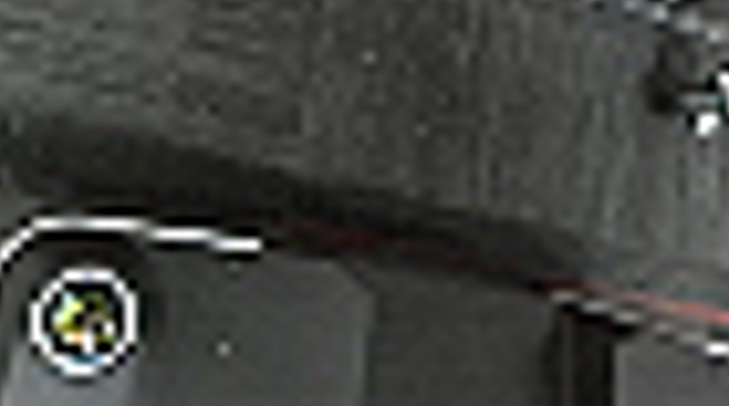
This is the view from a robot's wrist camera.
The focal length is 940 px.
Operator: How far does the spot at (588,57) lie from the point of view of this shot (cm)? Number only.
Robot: 100.4
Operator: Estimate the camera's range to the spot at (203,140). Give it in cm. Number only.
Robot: 80.3
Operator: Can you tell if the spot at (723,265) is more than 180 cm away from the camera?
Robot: nope
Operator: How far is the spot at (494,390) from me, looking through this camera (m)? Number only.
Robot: 0.651
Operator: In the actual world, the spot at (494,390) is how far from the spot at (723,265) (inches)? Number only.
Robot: 21.0
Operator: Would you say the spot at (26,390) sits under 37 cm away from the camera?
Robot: nope
